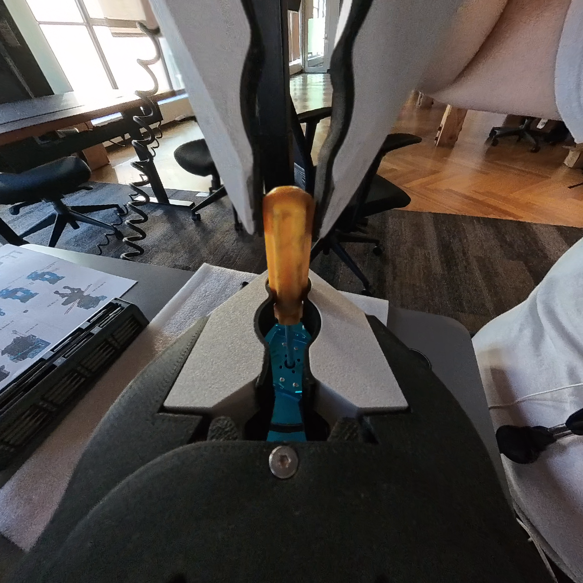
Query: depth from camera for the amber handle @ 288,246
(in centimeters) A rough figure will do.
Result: Roughly 9 centimeters from the viewpoint.
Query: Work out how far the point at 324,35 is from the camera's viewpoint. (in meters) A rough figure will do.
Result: It's roughly 4.83 meters from the lens.
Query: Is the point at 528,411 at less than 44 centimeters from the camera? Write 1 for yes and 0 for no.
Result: 1
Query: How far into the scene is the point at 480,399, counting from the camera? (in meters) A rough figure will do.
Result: Close to 0.23 meters.
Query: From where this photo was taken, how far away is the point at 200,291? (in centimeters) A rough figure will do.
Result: The depth is 35 centimeters.
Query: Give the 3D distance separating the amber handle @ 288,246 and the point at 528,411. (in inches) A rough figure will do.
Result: ~12 inches
